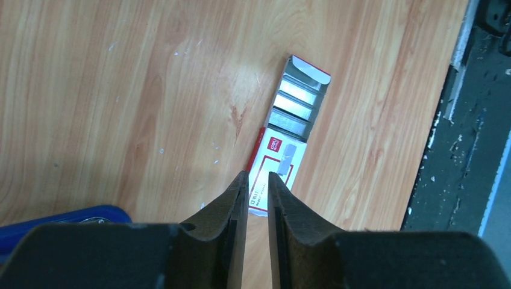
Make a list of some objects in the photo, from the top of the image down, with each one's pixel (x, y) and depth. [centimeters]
red and white box: [280, 146]; 20.4 cm
blue plastic object: [73, 217]; 16.6 cm

